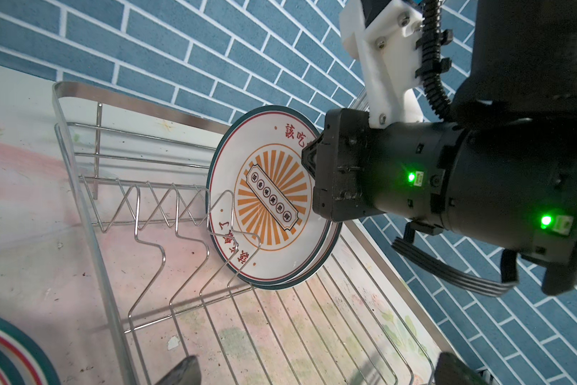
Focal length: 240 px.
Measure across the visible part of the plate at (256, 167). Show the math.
Real size: about 18.8 cm
Edge pixels: (247, 113), (289, 286)
Size in pixels = sqrt((289 - 247)^2 + (286 - 113)^2) = 178 px
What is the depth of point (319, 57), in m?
0.585
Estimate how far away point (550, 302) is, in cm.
51.4
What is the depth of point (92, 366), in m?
0.188
